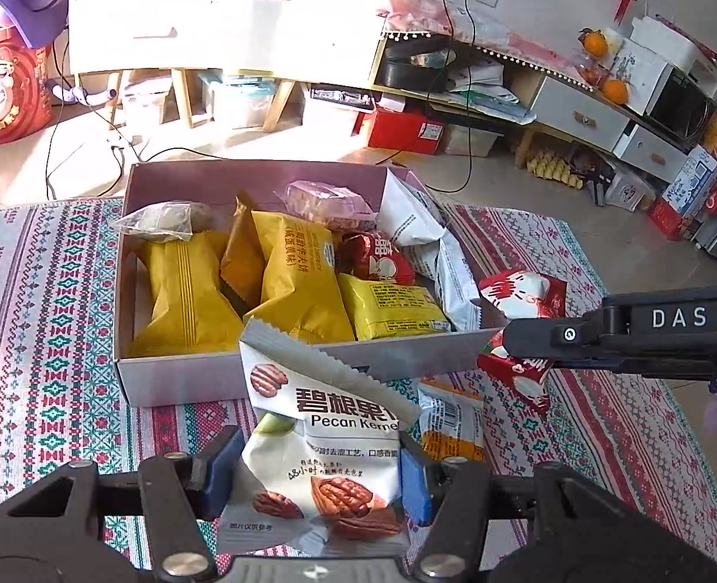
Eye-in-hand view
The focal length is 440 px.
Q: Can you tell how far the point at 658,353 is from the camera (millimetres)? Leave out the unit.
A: 120
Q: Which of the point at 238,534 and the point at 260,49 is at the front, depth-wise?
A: point at 238,534
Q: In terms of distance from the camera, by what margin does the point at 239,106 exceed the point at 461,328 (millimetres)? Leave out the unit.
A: 819
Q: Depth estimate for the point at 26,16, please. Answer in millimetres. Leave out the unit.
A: 669
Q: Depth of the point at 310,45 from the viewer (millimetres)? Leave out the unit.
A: 979
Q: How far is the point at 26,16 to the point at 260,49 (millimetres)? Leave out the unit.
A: 624
